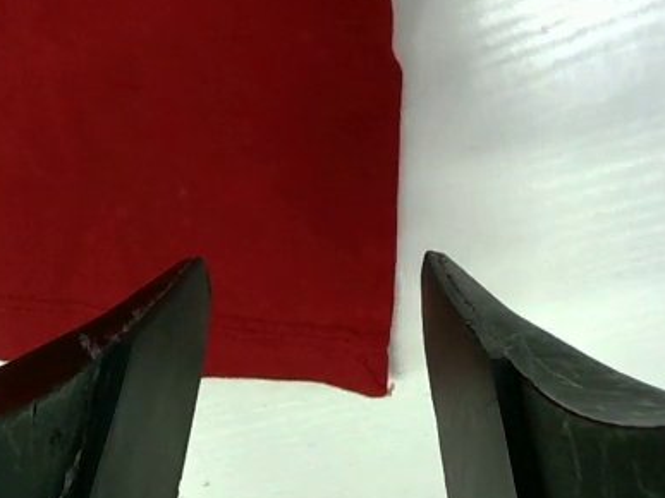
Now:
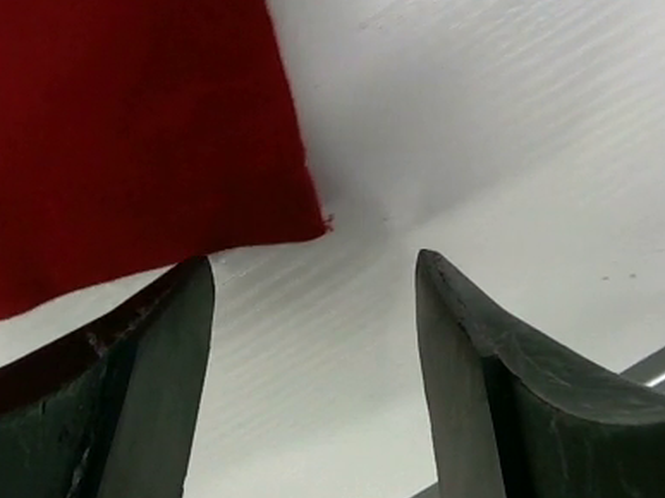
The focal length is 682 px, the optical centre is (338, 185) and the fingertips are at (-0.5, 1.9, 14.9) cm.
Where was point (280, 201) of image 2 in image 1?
[356, 353]
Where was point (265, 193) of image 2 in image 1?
[346, 340]
